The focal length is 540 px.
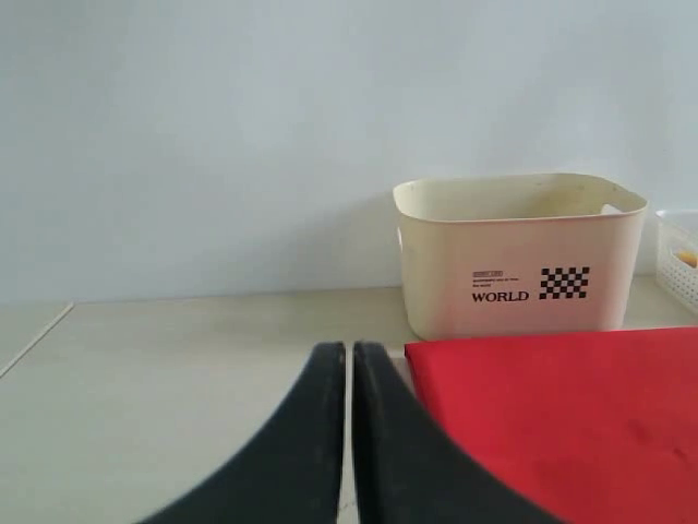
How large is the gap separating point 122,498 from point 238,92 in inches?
16.63

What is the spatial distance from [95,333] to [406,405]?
0.64 metres

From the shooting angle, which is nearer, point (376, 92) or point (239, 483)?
point (239, 483)

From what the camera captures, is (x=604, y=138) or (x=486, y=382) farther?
(x=604, y=138)

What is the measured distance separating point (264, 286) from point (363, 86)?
0.945ft

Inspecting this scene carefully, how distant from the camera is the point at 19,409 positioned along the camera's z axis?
51.4 centimetres

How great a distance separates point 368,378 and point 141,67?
599 millimetres

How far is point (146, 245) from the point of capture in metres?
0.69

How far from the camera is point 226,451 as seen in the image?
1.458 ft

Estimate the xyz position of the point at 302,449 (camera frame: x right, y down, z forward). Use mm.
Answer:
(-6, 29, 75)

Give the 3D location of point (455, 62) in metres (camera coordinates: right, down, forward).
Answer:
(0.124, -0.200, 0.614)

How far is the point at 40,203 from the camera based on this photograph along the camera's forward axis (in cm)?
66.2

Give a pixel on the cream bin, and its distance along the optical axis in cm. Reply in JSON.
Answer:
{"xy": [518, 257], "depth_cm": 53.0}

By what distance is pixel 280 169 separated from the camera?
2.150 ft

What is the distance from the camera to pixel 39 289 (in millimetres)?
706

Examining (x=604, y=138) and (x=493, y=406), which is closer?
(x=493, y=406)

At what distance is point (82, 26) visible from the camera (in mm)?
587

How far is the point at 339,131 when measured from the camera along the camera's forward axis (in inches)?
25.19
